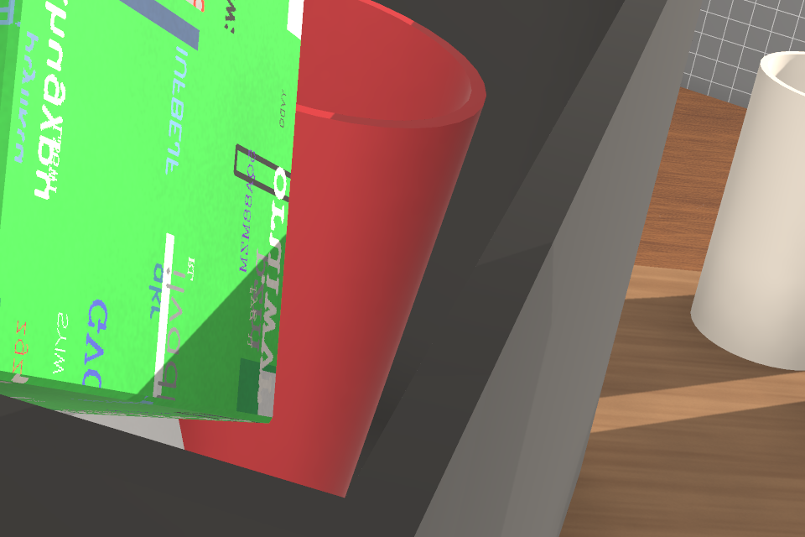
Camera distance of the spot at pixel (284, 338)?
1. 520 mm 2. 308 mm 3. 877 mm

2

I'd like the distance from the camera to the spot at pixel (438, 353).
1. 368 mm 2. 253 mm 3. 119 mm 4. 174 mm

4

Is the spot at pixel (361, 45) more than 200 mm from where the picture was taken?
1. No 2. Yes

2

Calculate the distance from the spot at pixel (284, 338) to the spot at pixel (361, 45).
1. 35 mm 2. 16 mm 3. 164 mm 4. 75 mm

4

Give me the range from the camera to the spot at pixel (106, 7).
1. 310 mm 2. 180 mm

2

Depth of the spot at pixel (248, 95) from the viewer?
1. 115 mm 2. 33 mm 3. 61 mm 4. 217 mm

4

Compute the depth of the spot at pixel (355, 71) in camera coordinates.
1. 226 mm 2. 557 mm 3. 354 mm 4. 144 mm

3

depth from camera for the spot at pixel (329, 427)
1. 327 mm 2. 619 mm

1

